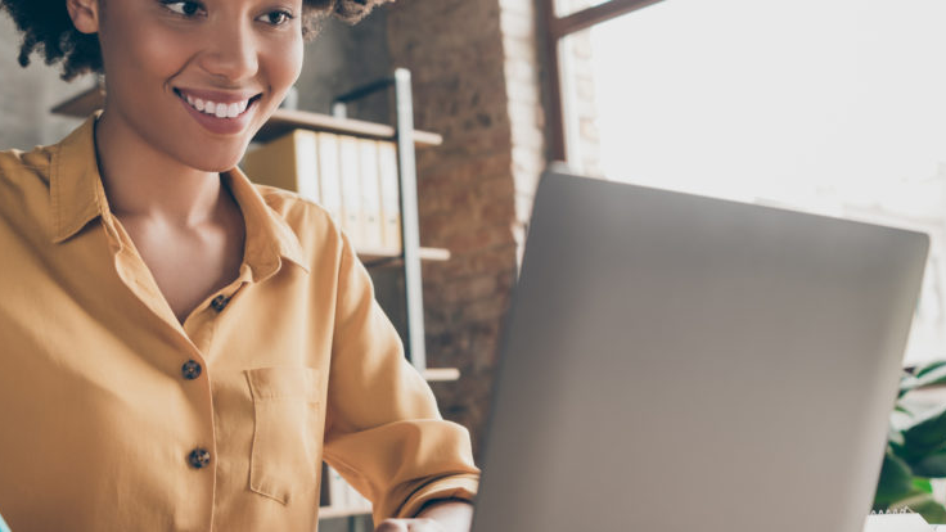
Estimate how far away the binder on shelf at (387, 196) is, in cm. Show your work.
Edges: (386, 141), (392, 252)
Physical span ~ 33.1 cm
Apparent span = sqrt((392 - 386)**2 + (252 - 141)**2) = 111 px
Focal length ~ 1160 px
Depth = focal length * physical span / apparent span = 1160 * 33.1 / 111 = 345.9 cm
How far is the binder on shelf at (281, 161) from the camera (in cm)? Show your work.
Edges: (241, 166), (318, 166)
Physical span ~ 21.3 cm
Apparent span = 318 - 241 = 77 px
Depth = focal length * physical span / apparent span = 1160 * 21.3 / 77 = 320.9 cm
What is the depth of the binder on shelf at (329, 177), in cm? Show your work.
Edges: (331, 134), (338, 222)
Physical span ~ 25.2 cm
Apparent span = sqrt((338 - 331)**2 + (222 - 134)**2) = 88 px
Depth = focal length * physical span / apparent span = 1160 * 25.2 / 88 = 332.2 cm
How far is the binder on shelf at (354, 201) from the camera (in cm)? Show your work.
Edges: (344, 140), (359, 249)
Physical span ~ 31.9 cm
Apparent span = sqrt((359 - 344)**2 + (249 - 140)**2) = 110 px
Depth = focal length * physical span / apparent span = 1160 * 31.9 / 110 = 336.4 cm
